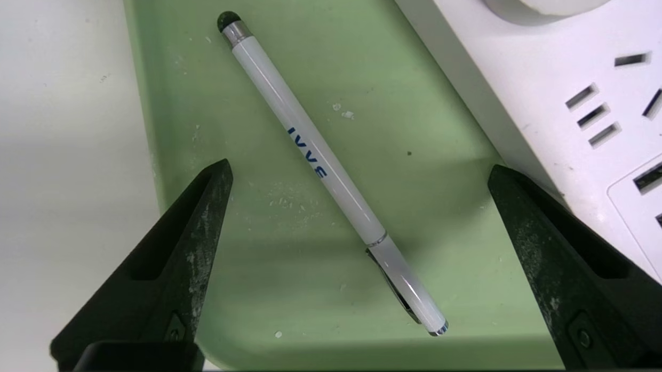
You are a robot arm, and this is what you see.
Based on this photo, what's the distance between the point at (19, 31) and the green tray at (290, 292)? Roughly is fine.
Answer:
approx. 0.13 m
nearer the camera? the point at (580, 96) or the green tray at (290, 292)
Answer:
the point at (580, 96)
From where this photo was taken, how far away is the point at (13, 105)? Roughly is fine.
Answer:
approx. 0.12 m
Please tell me the depth of the point at (19, 31) as seen from the camera. Roughly is fine.
Answer:
approx. 0.12 m
